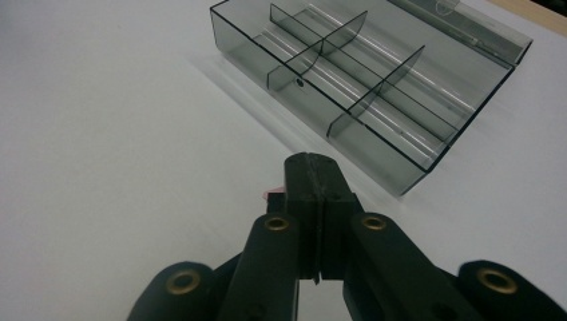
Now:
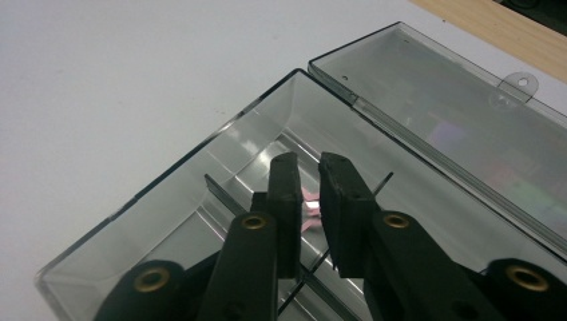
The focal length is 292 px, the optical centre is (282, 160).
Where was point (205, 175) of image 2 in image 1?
[270, 5]
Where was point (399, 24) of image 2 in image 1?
out of view
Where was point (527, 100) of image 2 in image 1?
[457, 3]
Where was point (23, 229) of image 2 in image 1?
[170, 35]
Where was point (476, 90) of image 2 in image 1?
[426, 0]
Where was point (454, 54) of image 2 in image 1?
out of view
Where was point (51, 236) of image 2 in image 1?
[184, 39]
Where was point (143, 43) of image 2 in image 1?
out of view
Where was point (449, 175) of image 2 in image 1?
out of view
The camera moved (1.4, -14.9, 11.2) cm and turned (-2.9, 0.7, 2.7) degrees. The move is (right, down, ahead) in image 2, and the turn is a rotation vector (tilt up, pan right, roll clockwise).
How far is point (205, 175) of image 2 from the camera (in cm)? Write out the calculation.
Match in image 1: (270, 5)
Lens distortion: small
Without the rotation = (270, 5) rotated by (2.9, -0.7, -2.7) degrees = (258, -14)
Parallax in y = -14 - 175 = -189 px
Pixels from centre = -14 - 160 = -174 px
Depth = (focal length * move down - pixels from centre * move ahead) / parallax = (292 * (-14.9) - (-174) * 11.2) / (-189) = (-4350.8 - (-1948.8)) / (-189) = -2402 / (-189) = 12.7 cm
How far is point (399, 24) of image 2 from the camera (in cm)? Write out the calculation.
Match in image 1: out of view, so can't triangulate
Depth: about 21.3 cm
